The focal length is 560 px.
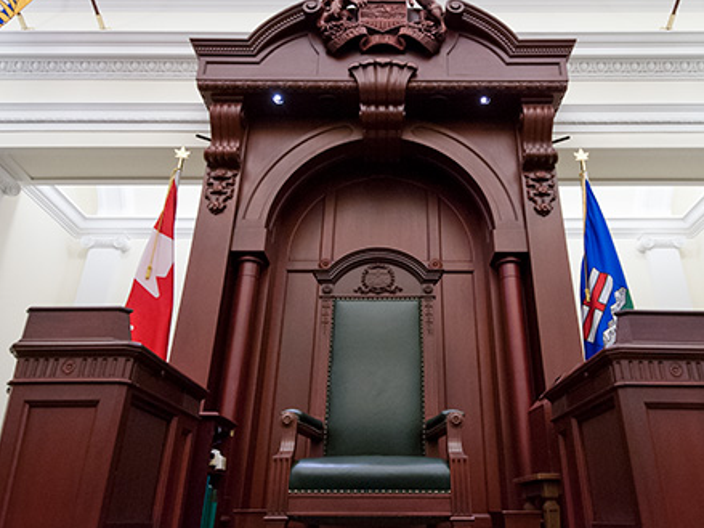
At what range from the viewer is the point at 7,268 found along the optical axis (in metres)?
4.26

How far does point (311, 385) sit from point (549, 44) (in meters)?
2.18

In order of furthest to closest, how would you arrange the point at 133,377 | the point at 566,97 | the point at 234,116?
the point at 566,97 → the point at 234,116 → the point at 133,377

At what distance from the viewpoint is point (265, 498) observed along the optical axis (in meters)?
2.61

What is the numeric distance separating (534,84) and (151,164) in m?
2.53

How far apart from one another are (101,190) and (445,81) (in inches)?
159

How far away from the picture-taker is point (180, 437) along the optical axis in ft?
6.67

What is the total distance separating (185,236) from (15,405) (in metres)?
3.84

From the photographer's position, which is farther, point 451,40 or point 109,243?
point 109,243

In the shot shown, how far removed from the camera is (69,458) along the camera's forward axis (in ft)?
5.18

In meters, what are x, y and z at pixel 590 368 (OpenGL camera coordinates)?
(0.76, -0.33, -1.75)

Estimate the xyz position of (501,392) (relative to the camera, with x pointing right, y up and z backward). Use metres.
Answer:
(0.72, -0.62, -2.67)

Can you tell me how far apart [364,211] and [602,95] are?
1.82m

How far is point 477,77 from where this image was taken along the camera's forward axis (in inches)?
115

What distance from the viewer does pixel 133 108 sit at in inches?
145

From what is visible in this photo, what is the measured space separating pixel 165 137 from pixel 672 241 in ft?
14.8

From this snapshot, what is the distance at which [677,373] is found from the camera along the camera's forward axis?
5.22 ft

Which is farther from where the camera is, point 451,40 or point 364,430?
point 451,40

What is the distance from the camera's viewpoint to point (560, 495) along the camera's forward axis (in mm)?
2147

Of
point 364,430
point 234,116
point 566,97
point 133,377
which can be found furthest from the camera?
point 566,97

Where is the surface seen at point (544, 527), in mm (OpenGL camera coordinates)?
(785, -1070, -2261)

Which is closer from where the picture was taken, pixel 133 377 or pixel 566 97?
pixel 133 377

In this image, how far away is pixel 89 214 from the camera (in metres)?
5.58
